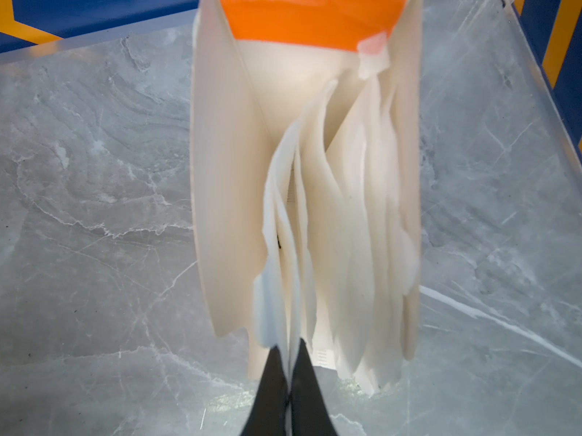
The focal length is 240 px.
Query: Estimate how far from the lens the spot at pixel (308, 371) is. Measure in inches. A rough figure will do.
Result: Somewhere near 3 in.
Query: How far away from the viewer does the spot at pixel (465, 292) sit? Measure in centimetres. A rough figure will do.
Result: It's roughly 17 cm from the lens.
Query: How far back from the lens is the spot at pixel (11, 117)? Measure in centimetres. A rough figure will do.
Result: That's 21 cm.
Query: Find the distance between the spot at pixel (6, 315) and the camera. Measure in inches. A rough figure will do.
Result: Approximately 7 in.
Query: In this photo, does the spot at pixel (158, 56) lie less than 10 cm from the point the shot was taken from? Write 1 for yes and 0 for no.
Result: 0
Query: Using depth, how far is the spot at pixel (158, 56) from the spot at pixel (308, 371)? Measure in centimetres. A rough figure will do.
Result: It's about 26 cm.
